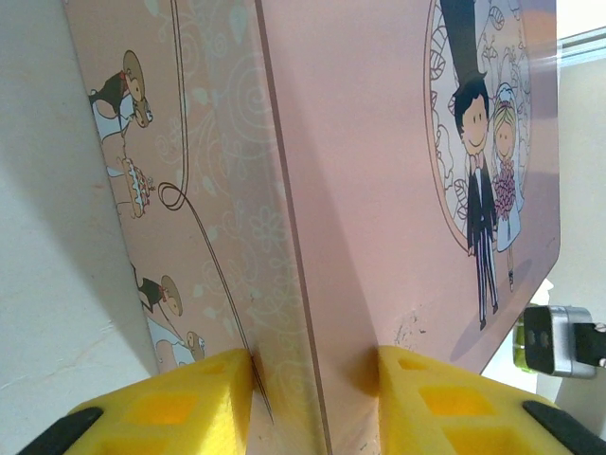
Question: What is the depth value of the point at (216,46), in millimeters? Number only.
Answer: 69

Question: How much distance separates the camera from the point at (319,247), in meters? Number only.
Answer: 0.074

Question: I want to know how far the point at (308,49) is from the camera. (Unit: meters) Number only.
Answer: 0.070

